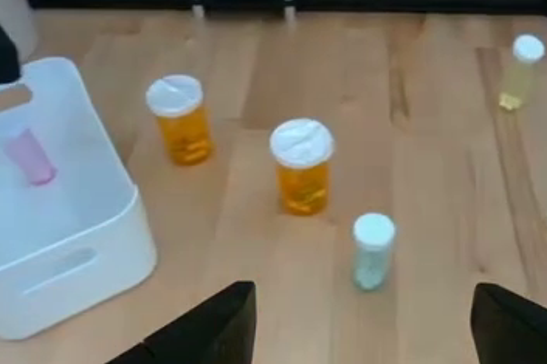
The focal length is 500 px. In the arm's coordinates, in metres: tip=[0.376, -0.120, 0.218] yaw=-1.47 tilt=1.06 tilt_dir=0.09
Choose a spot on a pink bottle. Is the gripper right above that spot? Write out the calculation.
Pink bottle: at (30, 158)
Going straight down, the gripper lands: below the image
Error right in the image ≈ -0.242 m
Error up in the image ≈ 0.252 m
Image right, in the arm's axes = (cos(yaw), sin(yaw)) = (cos(-1.47), sin(-1.47)) = (0.101, -0.995)
Image up, in the arm's axes = (-sin(yaw), cos(yaw)) = (0.995, 0.101)
Move = error right × image right + error up × image up = -0.242 × (0.101, -0.995) + 0.252 × (0.995, 0.101) = (0.226, 0.266) m
Goal = tip + move = (0.376, -0.120) + (0.226, 0.266) = (0.602, 0.146) m
Distance to move = √(0.226² + 0.266²) = 0.349 m
Lined up (within 0.02 m)? 0.349 ≥ 0.02, so no
